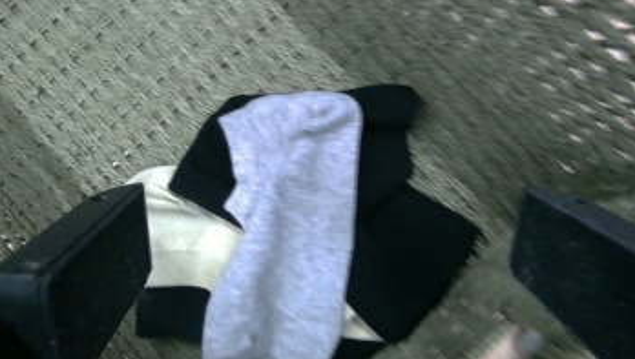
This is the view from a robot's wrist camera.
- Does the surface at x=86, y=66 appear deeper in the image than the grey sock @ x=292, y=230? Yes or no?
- yes
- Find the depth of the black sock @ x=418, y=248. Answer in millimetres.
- 211 mm
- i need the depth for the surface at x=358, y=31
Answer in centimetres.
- 23.8 cm
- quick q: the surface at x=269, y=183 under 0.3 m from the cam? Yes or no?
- yes
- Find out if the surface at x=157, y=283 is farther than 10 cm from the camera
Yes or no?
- yes
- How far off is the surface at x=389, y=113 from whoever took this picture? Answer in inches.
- 8.1 in
